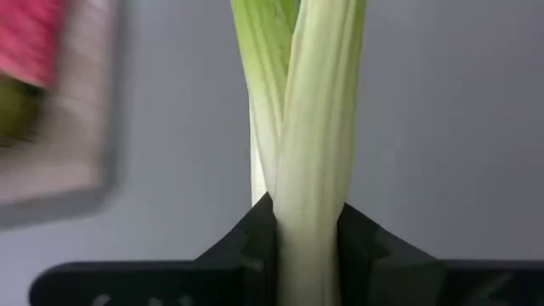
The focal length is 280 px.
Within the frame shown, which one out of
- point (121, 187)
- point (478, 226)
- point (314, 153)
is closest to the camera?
point (314, 153)

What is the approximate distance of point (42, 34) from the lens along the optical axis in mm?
279

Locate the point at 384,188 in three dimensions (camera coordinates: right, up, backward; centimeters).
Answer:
(6.5, -1.9, -16.2)

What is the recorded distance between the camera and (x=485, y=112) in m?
0.163

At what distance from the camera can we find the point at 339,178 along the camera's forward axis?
0.078 meters

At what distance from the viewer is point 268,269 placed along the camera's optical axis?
2.49 inches

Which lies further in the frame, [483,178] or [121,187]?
[121,187]

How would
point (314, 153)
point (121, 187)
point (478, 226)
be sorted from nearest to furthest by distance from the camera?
1. point (314, 153)
2. point (478, 226)
3. point (121, 187)

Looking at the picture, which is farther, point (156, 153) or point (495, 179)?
point (156, 153)

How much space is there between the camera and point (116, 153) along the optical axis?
0.208 meters

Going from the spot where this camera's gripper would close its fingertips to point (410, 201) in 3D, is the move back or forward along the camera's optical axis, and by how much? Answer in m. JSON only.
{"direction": "forward", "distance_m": 0.048}

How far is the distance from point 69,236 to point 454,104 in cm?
27.6

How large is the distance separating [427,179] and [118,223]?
203 mm

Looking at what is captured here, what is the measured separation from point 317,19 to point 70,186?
0.729 feet

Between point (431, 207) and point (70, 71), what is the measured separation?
313 mm

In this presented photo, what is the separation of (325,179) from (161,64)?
20.4 centimetres

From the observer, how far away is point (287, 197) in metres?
0.076

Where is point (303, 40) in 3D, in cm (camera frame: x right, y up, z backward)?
(0.9, 3.4, -8.1)

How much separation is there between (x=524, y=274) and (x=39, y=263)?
26.4cm

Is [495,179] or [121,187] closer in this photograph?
[495,179]

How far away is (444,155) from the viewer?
0.526 feet

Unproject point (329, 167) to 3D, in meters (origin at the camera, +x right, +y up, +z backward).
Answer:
(0.015, -0.003, -0.077)

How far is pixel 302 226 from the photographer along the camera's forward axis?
74mm

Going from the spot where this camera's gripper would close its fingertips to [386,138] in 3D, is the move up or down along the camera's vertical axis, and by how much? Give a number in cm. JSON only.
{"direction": "up", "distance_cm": 2.9}

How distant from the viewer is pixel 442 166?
0.521 feet

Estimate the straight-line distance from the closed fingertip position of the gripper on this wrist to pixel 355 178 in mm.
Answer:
70

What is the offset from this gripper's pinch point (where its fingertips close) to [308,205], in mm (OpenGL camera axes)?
(-1, 6, 35)
